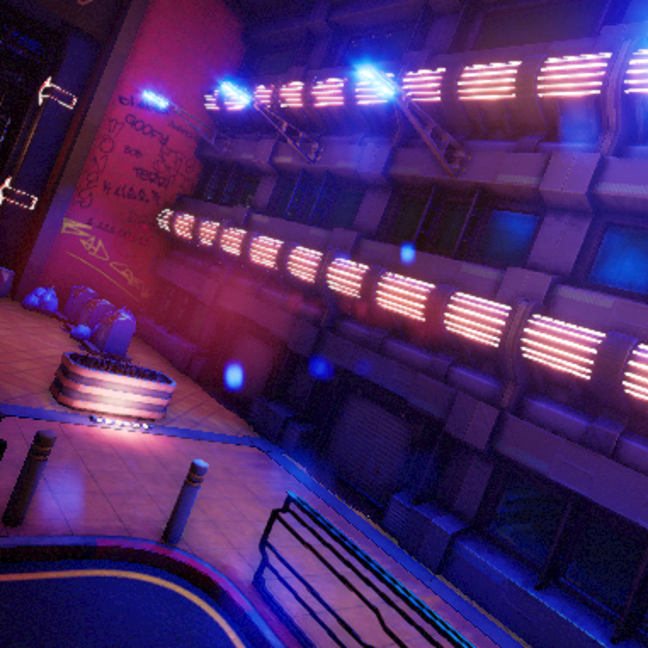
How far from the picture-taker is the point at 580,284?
9.47 m

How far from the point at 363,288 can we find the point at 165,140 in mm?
11761

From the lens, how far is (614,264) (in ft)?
30.6

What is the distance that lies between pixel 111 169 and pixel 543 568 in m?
17.3

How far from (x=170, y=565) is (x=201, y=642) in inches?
47.5

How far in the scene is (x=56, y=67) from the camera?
791 inches

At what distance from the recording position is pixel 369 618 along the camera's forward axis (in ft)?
23.6

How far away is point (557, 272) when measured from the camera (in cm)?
970

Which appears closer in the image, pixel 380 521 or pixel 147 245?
pixel 380 521

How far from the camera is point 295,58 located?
1855cm

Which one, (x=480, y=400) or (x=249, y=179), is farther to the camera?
(x=249, y=179)

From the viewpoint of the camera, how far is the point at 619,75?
28.5ft

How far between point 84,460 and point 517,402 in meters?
7.11

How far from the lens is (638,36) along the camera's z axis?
8674 millimetres

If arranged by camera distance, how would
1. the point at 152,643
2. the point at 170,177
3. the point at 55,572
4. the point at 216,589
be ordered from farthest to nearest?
1. the point at 170,177
2. the point at 216,589
3. the point at 55,572
4. the point at 152,643

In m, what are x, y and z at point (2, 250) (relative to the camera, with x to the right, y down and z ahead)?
(-11.22, -2.58, 19.16)

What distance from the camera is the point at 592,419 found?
8683mm

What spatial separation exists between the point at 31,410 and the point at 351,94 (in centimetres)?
1020

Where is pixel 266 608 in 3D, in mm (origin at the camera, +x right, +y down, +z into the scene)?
(-673, 3330, 6533)

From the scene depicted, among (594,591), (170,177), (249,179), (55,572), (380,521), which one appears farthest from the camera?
(170,177)

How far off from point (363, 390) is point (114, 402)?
5.18 metres

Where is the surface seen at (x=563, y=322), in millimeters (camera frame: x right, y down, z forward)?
(3836, -38, 8623)

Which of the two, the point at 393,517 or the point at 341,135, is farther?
the point at 341,135
